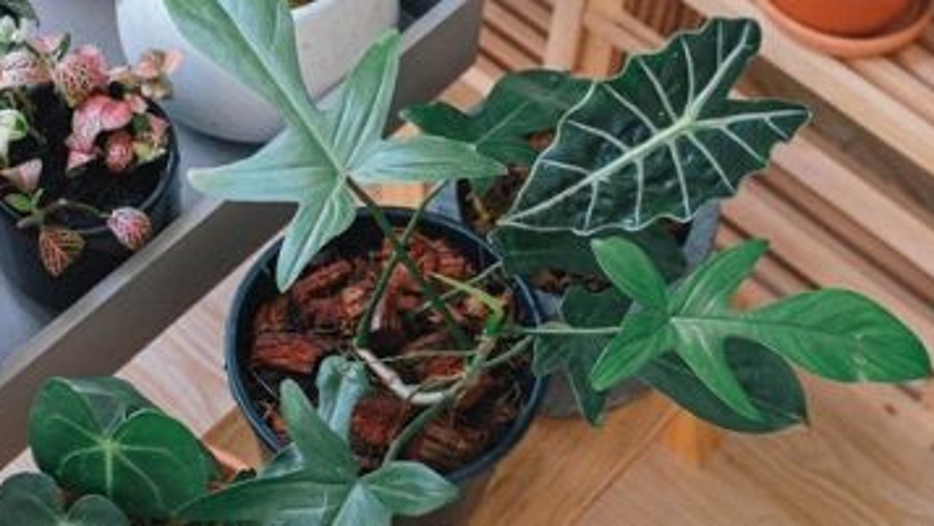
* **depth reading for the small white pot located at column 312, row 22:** 5.0 feet.
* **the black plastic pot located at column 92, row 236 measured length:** 0.3 feet.
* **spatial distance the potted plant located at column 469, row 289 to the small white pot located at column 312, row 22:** 0.5 feet.
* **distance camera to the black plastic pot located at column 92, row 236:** 4.8 feet.
